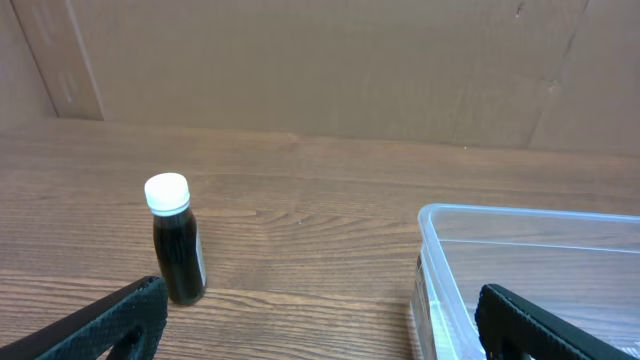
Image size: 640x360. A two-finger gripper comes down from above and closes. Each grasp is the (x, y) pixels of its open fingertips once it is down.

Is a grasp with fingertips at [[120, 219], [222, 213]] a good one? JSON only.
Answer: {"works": true}

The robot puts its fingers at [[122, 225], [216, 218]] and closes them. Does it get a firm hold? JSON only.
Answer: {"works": true}

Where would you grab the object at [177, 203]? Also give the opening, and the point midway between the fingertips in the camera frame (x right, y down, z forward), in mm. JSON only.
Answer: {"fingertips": [[136, 227], [207, 211]], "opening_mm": 52, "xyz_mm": [-116, 29, 254]}

